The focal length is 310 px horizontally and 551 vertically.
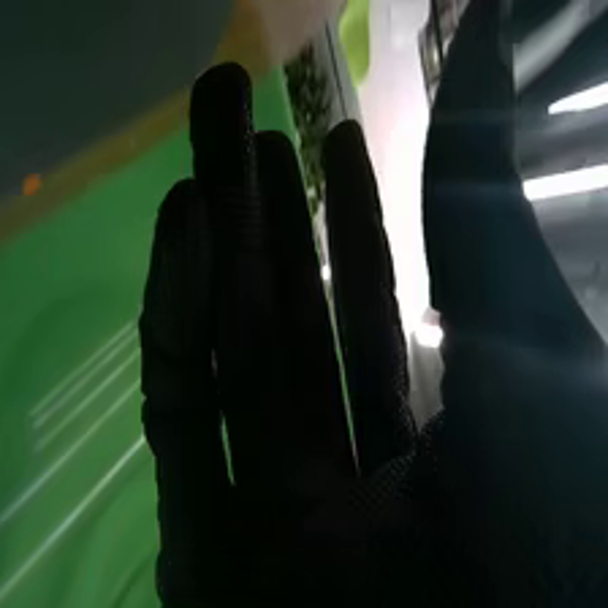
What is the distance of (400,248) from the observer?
3.212 metres

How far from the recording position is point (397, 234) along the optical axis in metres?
3.187
